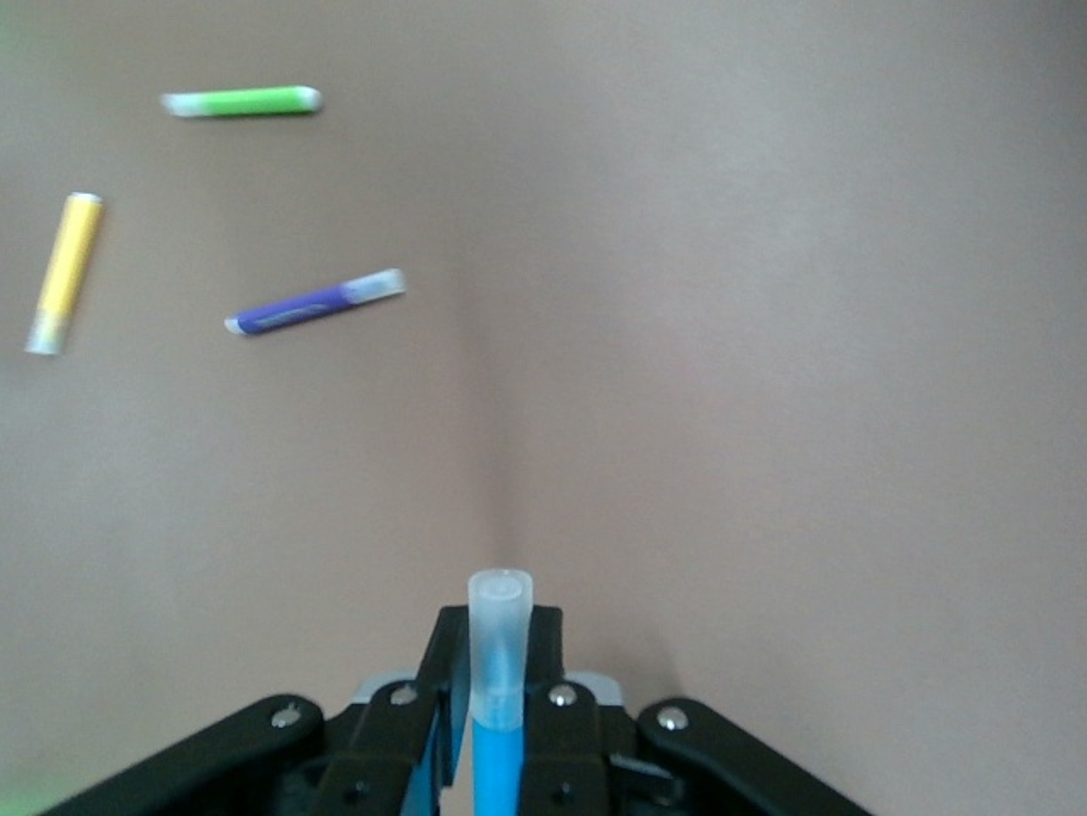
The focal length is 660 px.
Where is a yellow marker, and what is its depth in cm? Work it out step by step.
Location: (80, 216)
Endpoints: (42, 354), (86, 195)
Size in pixels = √((86 − 42)² + (354 − 195)²) = 165 px
True size ≈ 13.3 cm
Distance from the camera = focal length × true size ÷ size in pixels = 660 × 13.3 ÷ 165 = 53.2 cm
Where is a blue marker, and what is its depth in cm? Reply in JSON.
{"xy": [500, 594], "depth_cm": 15.3}
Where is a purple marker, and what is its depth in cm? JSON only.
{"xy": [382, 284], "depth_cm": 42.6}
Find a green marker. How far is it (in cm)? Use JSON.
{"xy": [292, 97], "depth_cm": 46.5}
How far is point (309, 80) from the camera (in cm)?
47.2
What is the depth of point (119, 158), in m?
0.527
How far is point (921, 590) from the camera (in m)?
0.318
